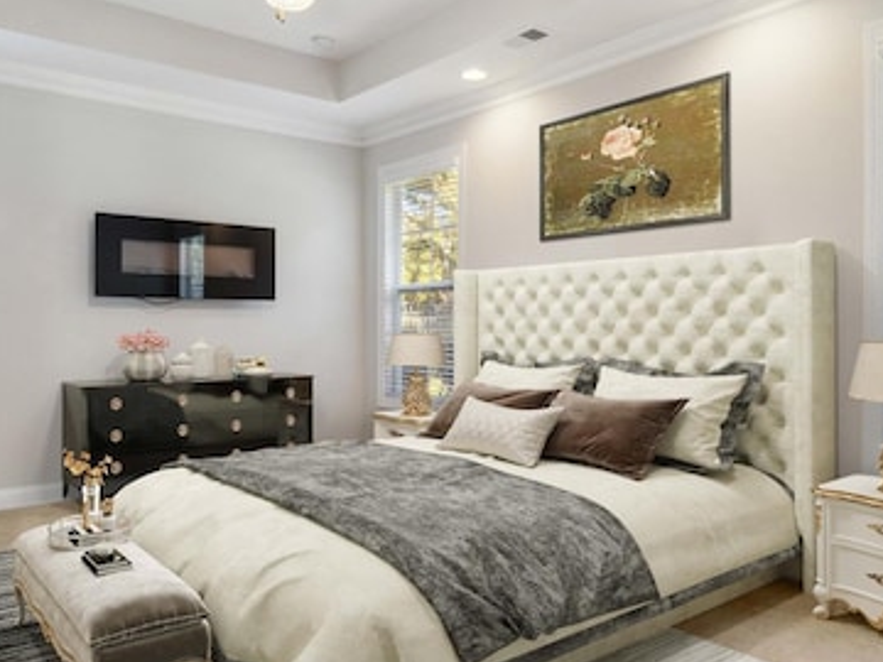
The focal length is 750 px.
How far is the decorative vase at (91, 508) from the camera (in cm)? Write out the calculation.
Edge pixels: (90, 477), (91, 533)
True size ≈ 19.9 cm
Size in pixels = sqrt((91 - 90)^2 + (533 - 477)^2) = 56 px
Distance from the camera = focal length * true size / size in pixels = 750 * 19.9 / 56 = 266.5 cm
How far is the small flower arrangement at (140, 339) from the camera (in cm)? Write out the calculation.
Edge pixels: (117, 344), (169, 340)
True size ≈ 34.9 cm
Size in pixels = sqrt((169 - 117)^2 + (344 - 340)^2) = 52 px
Distance from the camera = focal length * true size / size in pixels = 750 * 34.9 / 52 = 503.4 cm
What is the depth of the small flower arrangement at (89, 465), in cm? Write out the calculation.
Edge pixels: (61, 463), (118, 468)
True size ≈ 20.2 cm
Size in pixels = sqrt((118 - 61)^2 + (468 - 463)^2) = 57 px
Distance from the camera = focal length * true size / size in pixels = 750 * 20.2 / 57 = 265.8 cm
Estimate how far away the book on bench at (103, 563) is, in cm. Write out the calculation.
Edge pixels: (84, 565), (125, 555)
True size ≈ 13.4 cm
Size in pixels = sqrt((125 - 84)^2 + (565 - 555)^2) = 42 px
Distance from the camera = focal length * true size / size in pixels = 750 * 13.4 / 42 = 239.3 cm
